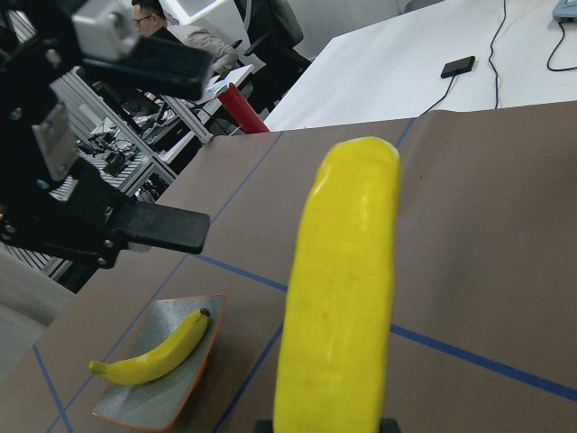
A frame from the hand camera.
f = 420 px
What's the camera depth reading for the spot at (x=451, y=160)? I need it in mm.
I'd estimate 646 mm.
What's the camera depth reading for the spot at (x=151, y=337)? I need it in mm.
I'd estimate 706 mm.
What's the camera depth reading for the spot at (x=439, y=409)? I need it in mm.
I'd estimate 416 mm.
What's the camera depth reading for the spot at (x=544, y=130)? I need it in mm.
I'd estimate 576 mm.
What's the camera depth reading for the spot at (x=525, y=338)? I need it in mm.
I'd estimate 413 mm.
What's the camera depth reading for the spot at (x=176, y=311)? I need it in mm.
I'd estimate 719 mm.
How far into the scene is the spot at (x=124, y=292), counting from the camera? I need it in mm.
The depth is 1011 mm.
